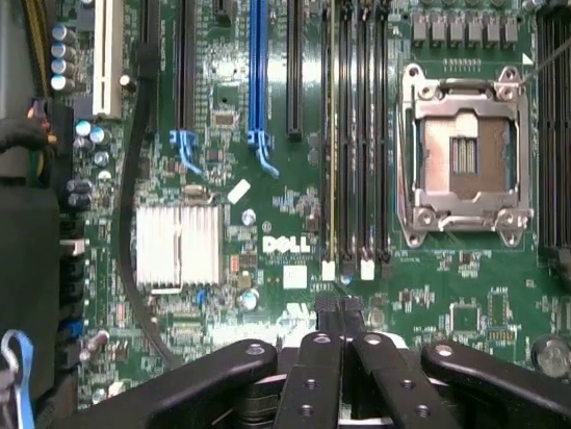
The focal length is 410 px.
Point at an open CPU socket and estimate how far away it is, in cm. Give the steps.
Position in the image: (465, 152)
Edge pixels: (463, 80), (464, 231)
Span in pixels = sqrt((464 - 463)^2 + (231 - 80)^2) = 151 px
Physical span: about 8.4 cm
Depth = focal length * physical span / span in pixels = 410 * 8.4 / 151 = 22.8 cm
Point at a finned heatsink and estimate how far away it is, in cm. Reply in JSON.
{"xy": [179, 245], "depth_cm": 22.1}
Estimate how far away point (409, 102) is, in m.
0.231
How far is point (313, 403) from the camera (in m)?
0.077
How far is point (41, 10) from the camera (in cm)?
21.4
